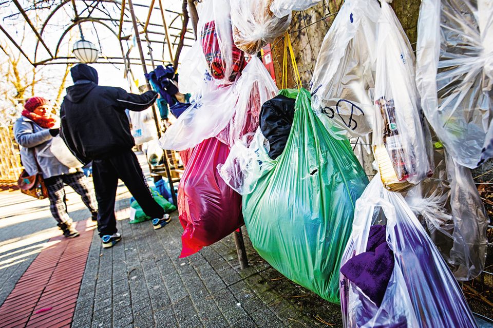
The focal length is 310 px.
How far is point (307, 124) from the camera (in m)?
1.035
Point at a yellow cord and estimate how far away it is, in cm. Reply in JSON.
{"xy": [292, 63], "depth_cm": 110.3}
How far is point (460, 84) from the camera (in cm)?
73.3
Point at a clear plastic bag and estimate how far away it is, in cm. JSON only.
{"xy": [453, 216], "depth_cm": 87.8}
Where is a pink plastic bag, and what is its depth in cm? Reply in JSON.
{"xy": [207, 199], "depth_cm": 129.5}
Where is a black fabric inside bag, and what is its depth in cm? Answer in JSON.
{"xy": [277, 122], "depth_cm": 110.1}
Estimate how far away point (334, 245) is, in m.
0.922
